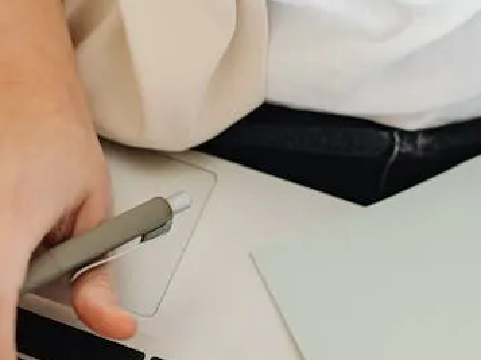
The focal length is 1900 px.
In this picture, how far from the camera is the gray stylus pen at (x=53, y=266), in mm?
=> That's 746 millimetres.
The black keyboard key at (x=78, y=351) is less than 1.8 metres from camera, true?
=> yes
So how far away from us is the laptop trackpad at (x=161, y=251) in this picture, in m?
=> It's 0.803 metres away.
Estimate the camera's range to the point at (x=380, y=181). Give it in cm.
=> 85.4 centimetres, roughly.
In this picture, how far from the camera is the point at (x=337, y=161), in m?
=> Somewhere near 0.849 metres.
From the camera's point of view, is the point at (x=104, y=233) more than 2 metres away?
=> no
